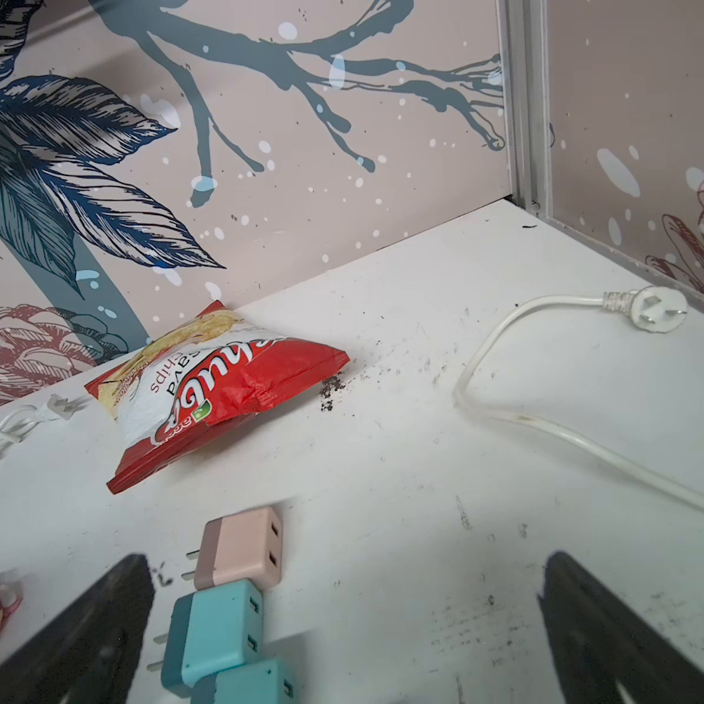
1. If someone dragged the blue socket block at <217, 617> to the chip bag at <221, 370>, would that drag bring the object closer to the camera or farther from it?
farther
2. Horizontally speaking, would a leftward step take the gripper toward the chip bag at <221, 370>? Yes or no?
yes
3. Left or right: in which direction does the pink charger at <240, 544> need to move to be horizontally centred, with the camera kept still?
right
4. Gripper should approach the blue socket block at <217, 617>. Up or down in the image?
down
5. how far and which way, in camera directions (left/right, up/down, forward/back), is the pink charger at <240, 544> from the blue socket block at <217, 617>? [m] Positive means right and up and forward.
[+0.005, +0.023, +0.028]
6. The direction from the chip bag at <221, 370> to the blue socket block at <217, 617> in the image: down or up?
down
